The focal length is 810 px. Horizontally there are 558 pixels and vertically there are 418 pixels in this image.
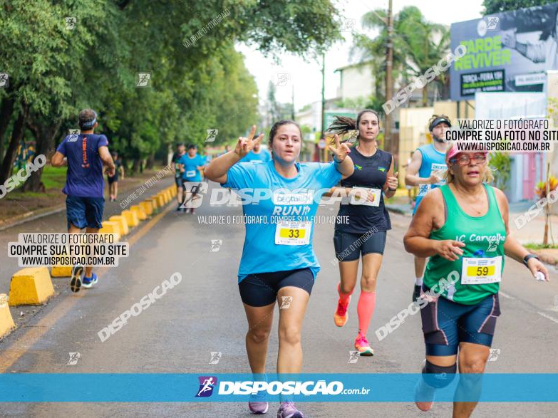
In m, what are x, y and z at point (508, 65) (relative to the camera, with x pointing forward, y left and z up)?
(32.65, -9.25, 5.80)

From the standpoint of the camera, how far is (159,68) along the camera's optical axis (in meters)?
27.0

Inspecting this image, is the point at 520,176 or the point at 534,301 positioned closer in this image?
the point at 534,301

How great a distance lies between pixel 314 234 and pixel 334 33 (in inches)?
315

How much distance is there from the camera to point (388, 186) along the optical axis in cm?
726

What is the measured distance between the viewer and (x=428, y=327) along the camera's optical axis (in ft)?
15.1

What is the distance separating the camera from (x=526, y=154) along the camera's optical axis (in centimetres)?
2639

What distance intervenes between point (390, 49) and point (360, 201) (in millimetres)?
20095

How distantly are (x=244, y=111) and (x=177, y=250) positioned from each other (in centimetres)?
6522

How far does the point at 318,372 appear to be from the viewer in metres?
6.32

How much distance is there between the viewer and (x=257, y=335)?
520cm

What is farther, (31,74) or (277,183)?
(31,74)

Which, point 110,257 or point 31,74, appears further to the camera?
point 31,74

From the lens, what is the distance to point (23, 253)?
13509 mm

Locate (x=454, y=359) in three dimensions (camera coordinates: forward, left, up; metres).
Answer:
(4.62, -1.00, -0.86)

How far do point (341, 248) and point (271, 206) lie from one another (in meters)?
2.32

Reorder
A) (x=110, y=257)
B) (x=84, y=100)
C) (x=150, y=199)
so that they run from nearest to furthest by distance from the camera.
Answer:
(x=110, y=257) < (x=84, y=100) < (x=150, y=199)

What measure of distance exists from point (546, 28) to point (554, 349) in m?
26.8

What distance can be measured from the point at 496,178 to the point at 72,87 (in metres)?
14.6

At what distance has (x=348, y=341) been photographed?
7.51 meters

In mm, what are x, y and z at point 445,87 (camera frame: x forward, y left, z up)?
(63823, -13141, 9546)

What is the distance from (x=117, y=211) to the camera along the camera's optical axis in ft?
78.4

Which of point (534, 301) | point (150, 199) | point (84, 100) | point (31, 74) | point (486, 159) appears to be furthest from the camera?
point (150, 199)
